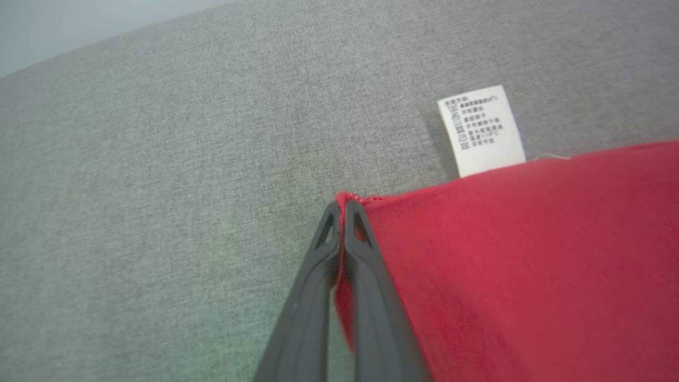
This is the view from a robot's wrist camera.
<question>What's the straight distance from the care label at (482, 130) over to the spot at pixel (54, 194)? No need to be exact.</question>
<answer>21 centimeters.</answer>
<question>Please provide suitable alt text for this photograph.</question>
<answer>A dark two-fingered gripper at the corner of a red fabric item with a white tag, against a grey textured surface.</answer>
<question>How far back from the lens is the spot at pixel (114, 278)? No need to be exact.</question>
<answer>10 centimeters.</answer>
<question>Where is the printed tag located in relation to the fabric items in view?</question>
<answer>The printed tag sticks out from the upper edge of the red fabric and lies over the grey surface.</answer>
<question>The spot at pixel (54, 194) vs the spot at pixel (589, 172): is the first one farther from the camera? (Y/N)</question>
<answer>Y.</answer>
<question>From the camera, how far is the care label at (482, 130)? No need to be exact.</question>
<answer>11 centimeters.</answer>
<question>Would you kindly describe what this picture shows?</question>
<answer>The picture shows a dark gripper with its two fingertips at the corner of a piece of red fabric, which has a white printed label along its edge and lies on a grey woven-looking surface.</answer>
